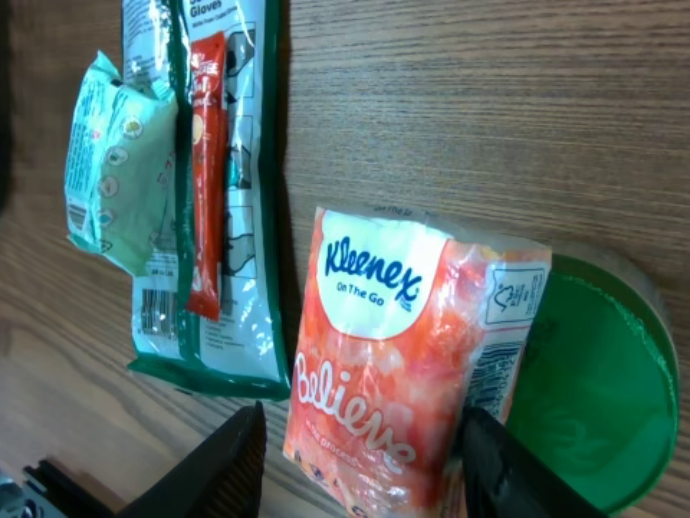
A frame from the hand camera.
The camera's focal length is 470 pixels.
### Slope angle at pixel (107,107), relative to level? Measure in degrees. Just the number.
14

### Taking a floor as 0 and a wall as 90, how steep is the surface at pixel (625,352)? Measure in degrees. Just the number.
3

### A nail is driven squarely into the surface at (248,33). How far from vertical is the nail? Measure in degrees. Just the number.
6

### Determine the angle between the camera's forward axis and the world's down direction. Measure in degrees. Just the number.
34

